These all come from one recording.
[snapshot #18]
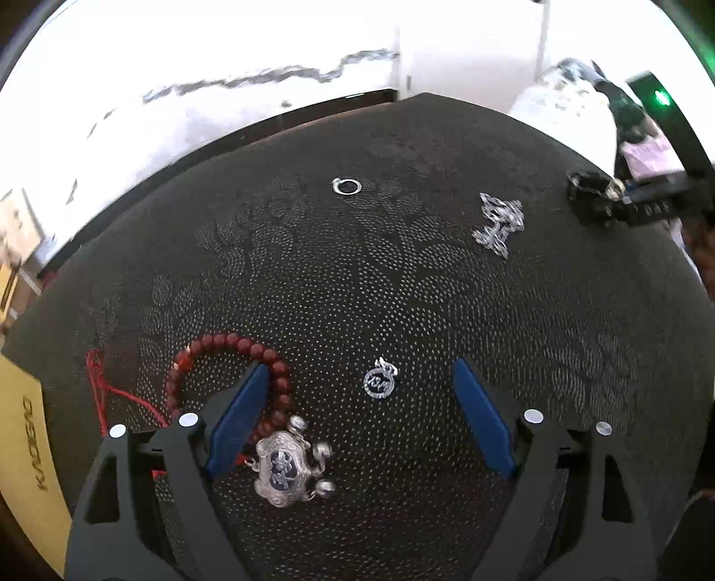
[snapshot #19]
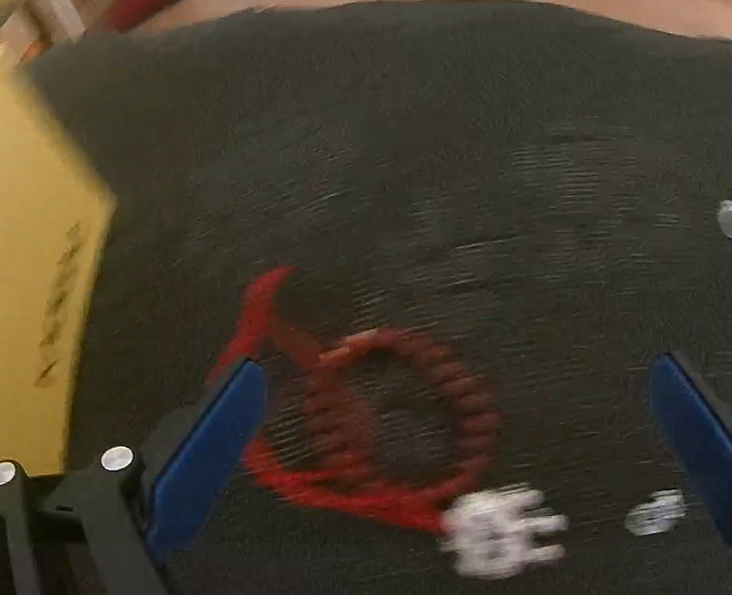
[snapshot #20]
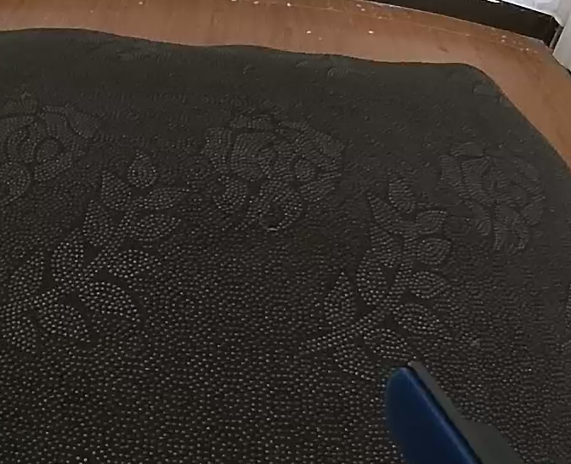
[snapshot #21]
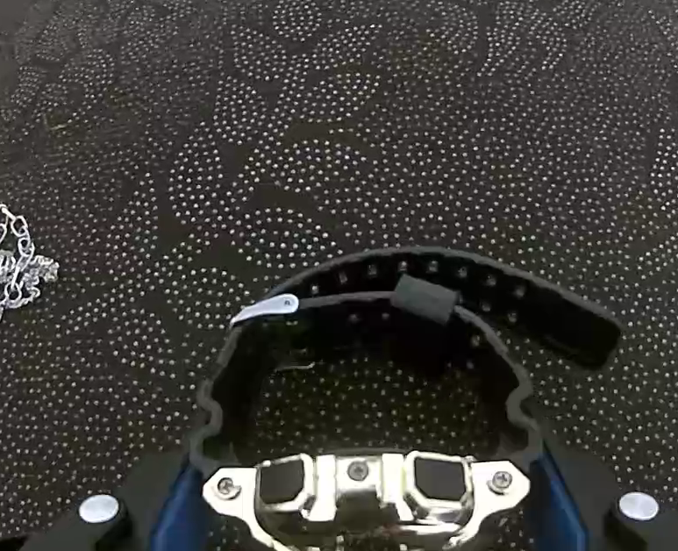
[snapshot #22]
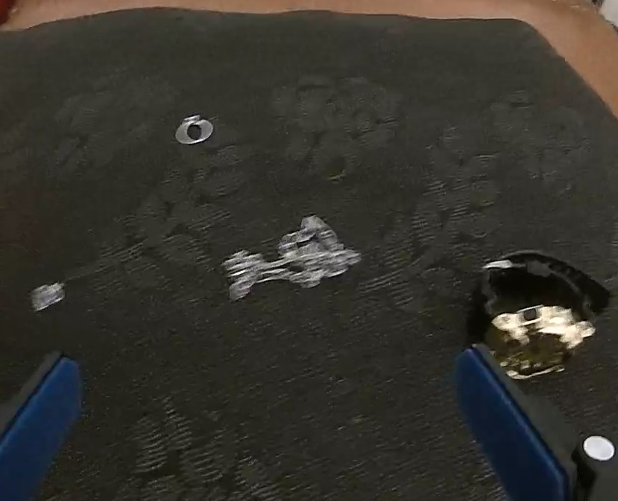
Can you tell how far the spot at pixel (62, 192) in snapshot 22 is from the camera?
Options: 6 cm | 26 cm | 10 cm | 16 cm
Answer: 26 cm
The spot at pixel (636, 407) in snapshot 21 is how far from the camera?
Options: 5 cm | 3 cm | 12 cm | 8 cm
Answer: 12 cm
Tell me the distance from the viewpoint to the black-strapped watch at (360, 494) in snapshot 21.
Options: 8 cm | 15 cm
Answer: 8 cm
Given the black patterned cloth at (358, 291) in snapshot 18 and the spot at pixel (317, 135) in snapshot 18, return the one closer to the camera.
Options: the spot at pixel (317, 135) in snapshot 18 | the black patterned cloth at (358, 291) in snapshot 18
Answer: the black patterned cloth at (358, 291) in snapshot 18
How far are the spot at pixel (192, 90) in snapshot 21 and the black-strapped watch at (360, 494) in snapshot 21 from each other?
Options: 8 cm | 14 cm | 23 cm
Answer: 14 cm
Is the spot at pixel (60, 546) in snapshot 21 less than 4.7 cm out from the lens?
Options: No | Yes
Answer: No
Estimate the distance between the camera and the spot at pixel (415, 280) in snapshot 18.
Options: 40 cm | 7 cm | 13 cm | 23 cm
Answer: 13 cm
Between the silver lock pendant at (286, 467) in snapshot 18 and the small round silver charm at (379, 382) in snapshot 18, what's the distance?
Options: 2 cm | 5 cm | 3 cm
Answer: 5 cm
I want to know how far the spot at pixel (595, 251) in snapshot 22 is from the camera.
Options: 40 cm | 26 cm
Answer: 26 cm
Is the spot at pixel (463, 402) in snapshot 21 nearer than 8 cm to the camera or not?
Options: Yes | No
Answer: No
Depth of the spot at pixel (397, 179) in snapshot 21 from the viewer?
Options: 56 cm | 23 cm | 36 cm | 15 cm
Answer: 15 cm
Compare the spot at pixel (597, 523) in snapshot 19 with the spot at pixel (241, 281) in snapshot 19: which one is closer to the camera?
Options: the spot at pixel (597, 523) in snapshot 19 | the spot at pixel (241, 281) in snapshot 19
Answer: the spot at pixel (597, 523) in snapshot 19
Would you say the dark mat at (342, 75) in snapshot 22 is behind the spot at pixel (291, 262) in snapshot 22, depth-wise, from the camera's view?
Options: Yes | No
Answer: Yes
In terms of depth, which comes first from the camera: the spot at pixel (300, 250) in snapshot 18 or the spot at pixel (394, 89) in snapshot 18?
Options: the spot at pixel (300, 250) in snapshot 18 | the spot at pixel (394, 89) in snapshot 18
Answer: the spot at pixel (300, 250) in snapshot 18
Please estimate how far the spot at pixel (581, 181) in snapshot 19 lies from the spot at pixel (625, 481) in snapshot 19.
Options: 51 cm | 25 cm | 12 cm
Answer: 12 cm
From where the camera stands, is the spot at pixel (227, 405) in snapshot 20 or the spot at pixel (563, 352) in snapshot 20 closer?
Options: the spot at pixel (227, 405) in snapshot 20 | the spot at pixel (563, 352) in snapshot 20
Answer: the spot at pixel (227, 405) in snapshot 20
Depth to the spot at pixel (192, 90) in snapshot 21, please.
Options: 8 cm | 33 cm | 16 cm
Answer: 16 cm
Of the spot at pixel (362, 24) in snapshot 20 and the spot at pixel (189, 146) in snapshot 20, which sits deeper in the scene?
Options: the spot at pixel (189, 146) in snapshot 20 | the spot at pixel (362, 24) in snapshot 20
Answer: the spot at pixel (362, 24) in snapshot 20
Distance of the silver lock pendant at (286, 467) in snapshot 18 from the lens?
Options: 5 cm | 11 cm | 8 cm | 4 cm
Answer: 8 cm
